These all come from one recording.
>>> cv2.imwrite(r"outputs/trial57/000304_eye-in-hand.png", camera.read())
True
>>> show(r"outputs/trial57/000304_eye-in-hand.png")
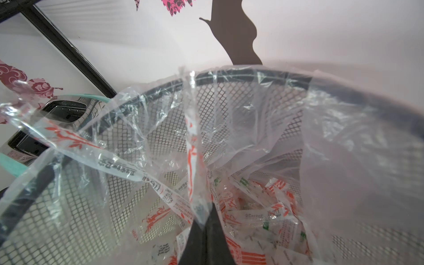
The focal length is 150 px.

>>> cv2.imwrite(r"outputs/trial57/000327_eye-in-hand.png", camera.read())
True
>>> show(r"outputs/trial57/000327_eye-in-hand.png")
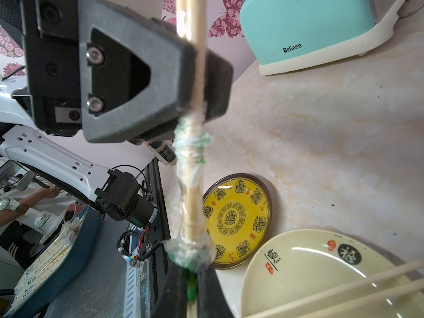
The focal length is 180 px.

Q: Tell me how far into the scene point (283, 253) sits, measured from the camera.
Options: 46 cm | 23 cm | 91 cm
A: 23 cm
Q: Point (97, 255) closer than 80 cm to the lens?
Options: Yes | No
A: Yes
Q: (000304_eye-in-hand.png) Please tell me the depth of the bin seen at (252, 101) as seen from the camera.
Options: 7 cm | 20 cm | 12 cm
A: 12 cm
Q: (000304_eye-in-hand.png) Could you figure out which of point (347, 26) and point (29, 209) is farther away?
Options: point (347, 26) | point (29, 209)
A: point (347, 26)
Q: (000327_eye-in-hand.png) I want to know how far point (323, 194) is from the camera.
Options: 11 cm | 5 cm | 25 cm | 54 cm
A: 25 cm
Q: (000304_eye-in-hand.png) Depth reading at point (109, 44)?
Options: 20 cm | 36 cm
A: 36 cm
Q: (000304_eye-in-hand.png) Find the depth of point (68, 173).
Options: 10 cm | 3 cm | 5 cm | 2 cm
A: 10 cm
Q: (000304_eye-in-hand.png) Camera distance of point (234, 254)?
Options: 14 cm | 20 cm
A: 14 cm
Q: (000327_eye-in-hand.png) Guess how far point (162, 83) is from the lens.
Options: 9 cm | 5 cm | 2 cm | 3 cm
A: 5 cm
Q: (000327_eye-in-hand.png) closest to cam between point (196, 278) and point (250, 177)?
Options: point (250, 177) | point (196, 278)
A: point (196, 278)
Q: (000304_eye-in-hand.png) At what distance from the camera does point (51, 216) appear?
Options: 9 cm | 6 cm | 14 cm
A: 9 cm
